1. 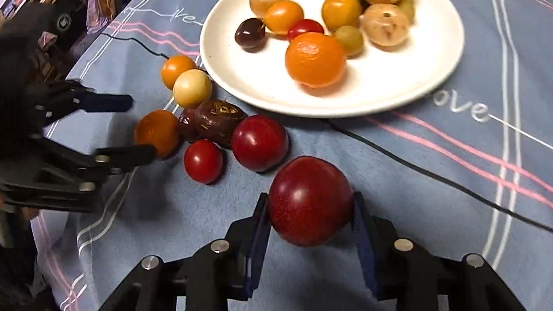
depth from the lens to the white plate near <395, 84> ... 18.5 centimetres
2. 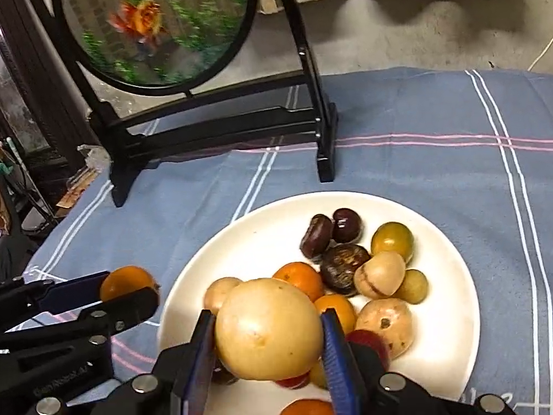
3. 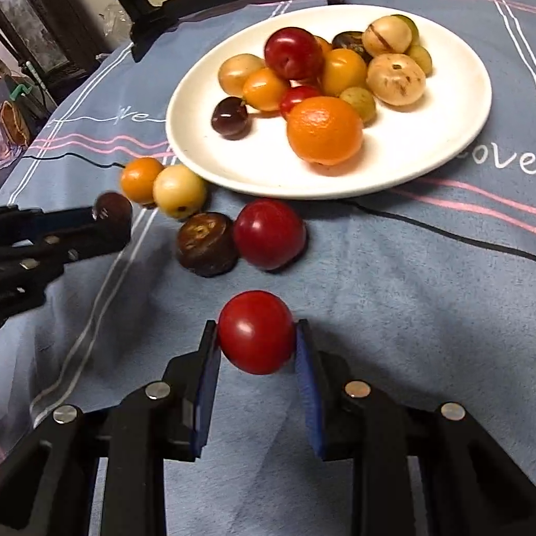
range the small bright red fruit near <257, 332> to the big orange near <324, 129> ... 11.4 centimetres
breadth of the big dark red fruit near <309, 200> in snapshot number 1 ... 3.9 centimetres
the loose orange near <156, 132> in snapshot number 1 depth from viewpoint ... 17.2 centimetres
